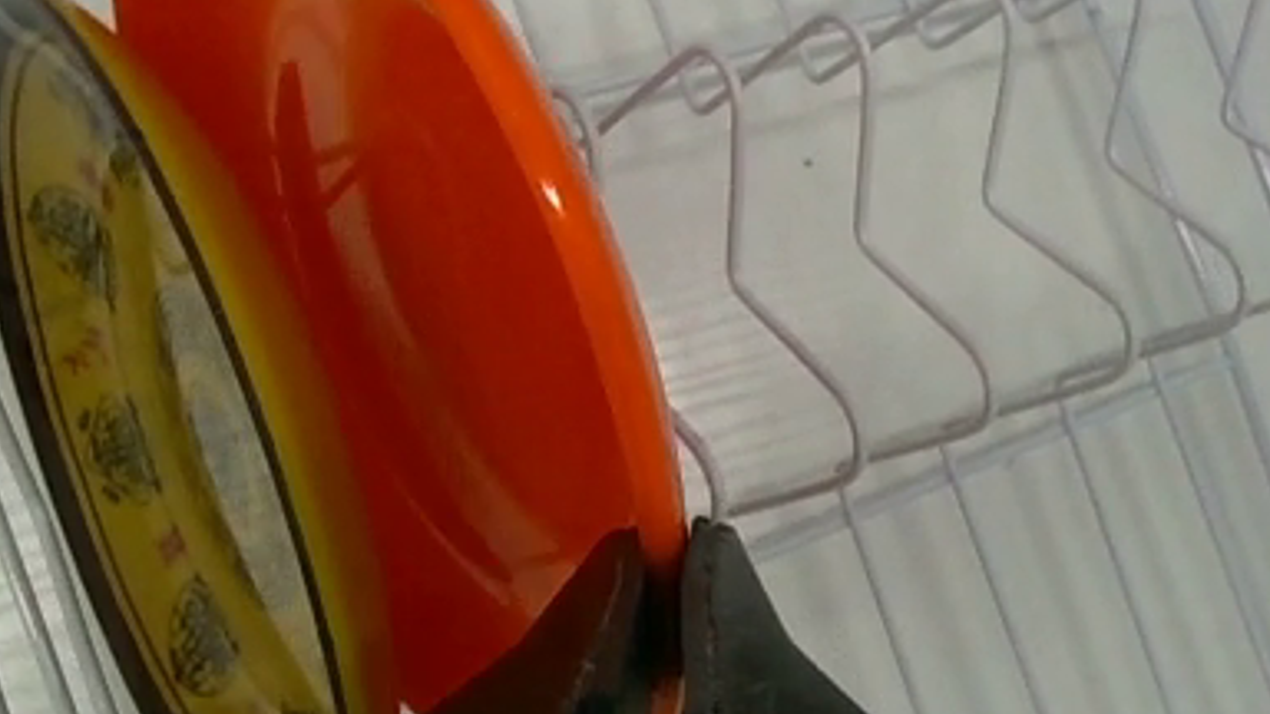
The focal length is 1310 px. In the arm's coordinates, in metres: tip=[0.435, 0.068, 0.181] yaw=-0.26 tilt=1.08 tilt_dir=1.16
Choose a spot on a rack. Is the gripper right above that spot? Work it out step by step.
Rack: at (1010, 173)
Going straight down, the gripper lands at: (517, 596)
Offset right in the image ≈ 0.125 m
Offset up in the image ≈ 0.108 m
Image right, in the arm's axes = (cos(yaw), sin(yaw)) = (cos(-0.26), sin(-0.26)) = (0.966, -0.257)
Image up, in the arm's axes = (-sin(yaw), cos(yaw)) = (0.257, 0.966)
Move = offset right × image right + offset up × image up = 0.125 × (0.966, -0.257) + 0.108 × (0.257, 0.966) = (0.149, 0.072) m
Goal = tip + move = (0.435, 0.068) + (0.149, 0.072) = (0.584, 0.140) m
Length of the move = √(0.149² + 0.072²) = 0.165 m
Lined up (within 0.02 m)? 0.165 ≥ 0.02, so no
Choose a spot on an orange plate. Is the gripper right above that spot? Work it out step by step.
Orange plate: at (309, 18)
Going straight down, the gripper lands at: (517, 596)
Offset right in the image ≈ -0.044 m
Offset up in the image ≈ 0.076 m
Image right, in the arm's axes = (cos(yaw), sin(yaw)) = (cos(-0.26), sin(-0.26)) = (0.966, -0.257)
Image up, in the arm's axes = (-sin(yaw), cos(yaw)) = (0.257, 0.966)
Move = offset right × image right + offset up × image up = -0.044 × (0.966, -0.257) + 0.076 × (0.257, 0.966) = (-0.023, 0.085) m
Goal = tip + move = (0.435, 0.068) + (-0.023, 0.085) = (0.412, 0.153) m
Length of the move = √((-0.023)² + 0.085²) = 0.088 m
Lined up (within 0.02 m)? 0.088 ≥ 0.02, so no
